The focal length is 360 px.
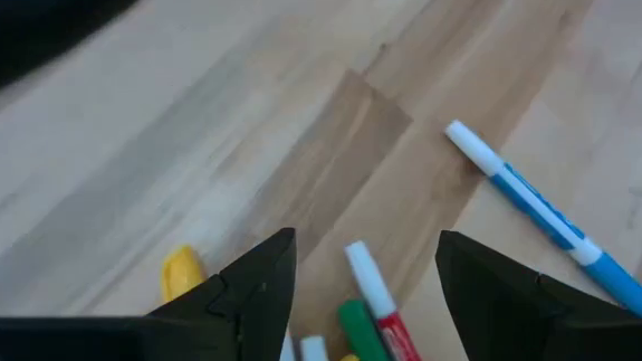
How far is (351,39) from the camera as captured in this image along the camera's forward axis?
0.18 meters

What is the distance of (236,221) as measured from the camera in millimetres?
149

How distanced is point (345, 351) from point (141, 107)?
131 mm

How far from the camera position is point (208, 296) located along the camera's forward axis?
2.57 inches

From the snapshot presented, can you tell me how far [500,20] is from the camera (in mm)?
201

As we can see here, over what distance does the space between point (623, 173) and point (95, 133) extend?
257mm

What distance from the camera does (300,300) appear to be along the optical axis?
0.473ft

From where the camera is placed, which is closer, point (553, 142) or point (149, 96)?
point (149, 96)

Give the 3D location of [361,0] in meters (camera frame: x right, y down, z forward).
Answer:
(0.021, -0.095, 0.190)

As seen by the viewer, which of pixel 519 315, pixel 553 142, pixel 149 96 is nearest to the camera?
pixel 519 315

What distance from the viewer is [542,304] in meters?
0.06

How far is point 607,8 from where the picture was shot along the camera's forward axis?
0.22 m

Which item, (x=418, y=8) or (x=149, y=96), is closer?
(x=149, y=96)

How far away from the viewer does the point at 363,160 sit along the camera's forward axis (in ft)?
0.54

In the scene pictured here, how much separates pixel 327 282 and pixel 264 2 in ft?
0.45

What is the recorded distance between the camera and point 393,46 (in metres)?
0.18

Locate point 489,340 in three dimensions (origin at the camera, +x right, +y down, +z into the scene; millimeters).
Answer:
(37, 35, 77)

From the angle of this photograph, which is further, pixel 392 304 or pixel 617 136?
pixel 617 136

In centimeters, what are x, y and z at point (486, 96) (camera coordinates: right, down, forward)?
(8.6, -4.4, 18.5)

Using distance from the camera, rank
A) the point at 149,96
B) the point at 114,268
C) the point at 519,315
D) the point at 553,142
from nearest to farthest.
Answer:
the point at 519,315, the point at 114,268, the point at 149,96, the point at 553,142

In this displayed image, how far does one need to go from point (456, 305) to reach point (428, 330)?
64mm

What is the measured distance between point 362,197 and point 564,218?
0.09 meters

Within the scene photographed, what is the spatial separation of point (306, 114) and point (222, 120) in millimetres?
37
